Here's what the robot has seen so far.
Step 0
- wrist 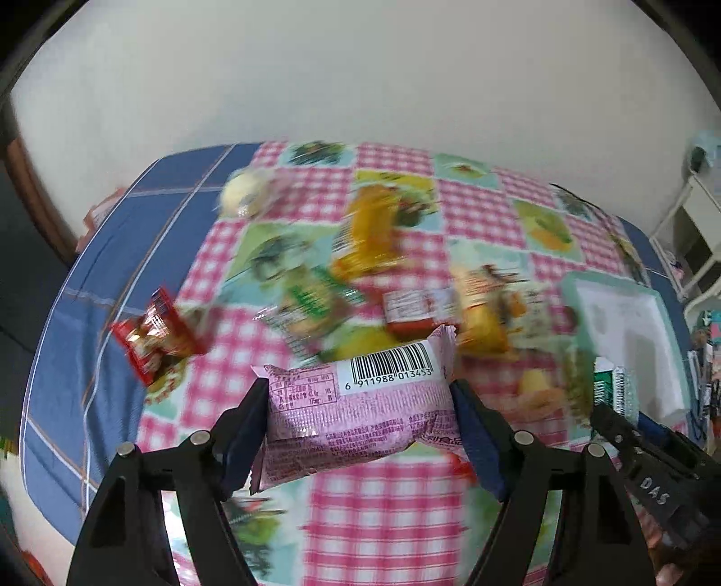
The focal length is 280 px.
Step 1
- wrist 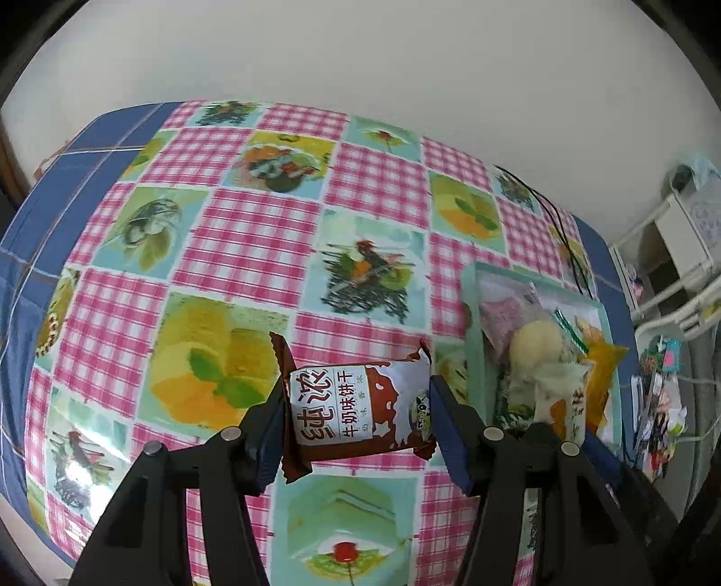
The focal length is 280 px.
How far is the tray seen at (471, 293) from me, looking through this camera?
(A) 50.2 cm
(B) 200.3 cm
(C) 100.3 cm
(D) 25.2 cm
(D) 25.2 cm
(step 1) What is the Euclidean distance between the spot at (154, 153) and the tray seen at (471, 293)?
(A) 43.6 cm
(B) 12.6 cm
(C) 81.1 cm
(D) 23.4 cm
(A) 43.6 cm
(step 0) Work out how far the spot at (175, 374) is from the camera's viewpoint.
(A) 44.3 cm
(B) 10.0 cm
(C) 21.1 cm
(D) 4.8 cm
(C) 21.1 cm
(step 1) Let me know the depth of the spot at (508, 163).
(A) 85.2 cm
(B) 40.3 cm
(B) 40.3 cm
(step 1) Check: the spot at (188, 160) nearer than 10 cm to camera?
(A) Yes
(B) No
(B) No
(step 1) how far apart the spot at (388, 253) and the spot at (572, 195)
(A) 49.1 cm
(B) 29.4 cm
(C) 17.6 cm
(A) 49.1 cm
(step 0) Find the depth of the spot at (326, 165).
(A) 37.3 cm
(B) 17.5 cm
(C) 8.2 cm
(A) 37.3 cm
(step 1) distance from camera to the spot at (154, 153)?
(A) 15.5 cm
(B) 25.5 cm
(B) 25.5 cm
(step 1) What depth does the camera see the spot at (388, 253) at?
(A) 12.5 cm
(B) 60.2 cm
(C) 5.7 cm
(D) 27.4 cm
(D) 27.4 cm
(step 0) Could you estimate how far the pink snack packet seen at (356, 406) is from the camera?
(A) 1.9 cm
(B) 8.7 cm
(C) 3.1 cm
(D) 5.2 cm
(B) 8.7 cm
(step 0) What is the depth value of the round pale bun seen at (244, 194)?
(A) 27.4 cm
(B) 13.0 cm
(A) 27.4 cm
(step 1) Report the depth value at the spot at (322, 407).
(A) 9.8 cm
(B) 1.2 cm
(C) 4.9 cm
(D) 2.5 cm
(A) 9.8 cm
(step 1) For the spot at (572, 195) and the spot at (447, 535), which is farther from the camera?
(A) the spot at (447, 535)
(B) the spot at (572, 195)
(B) the spot at (572, 195)
